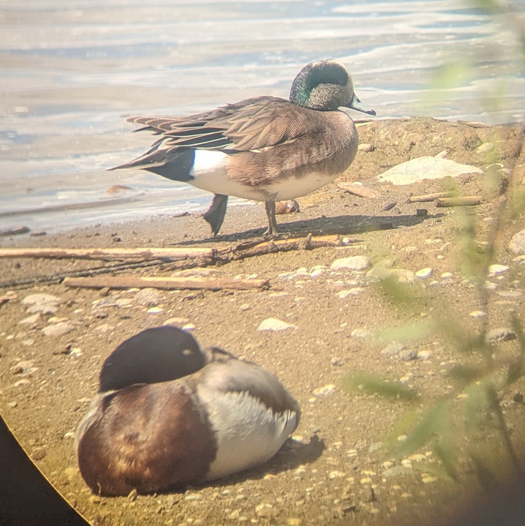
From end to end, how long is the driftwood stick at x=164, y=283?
Approx. 0.31 meters
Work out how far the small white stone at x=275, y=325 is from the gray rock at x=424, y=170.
Approx. 0.34 meters
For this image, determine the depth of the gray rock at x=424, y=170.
Approx. 1.53 meters
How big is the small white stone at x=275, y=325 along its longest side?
Approx. 0.05 meters
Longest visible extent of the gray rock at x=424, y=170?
Approx. 0.16 meters
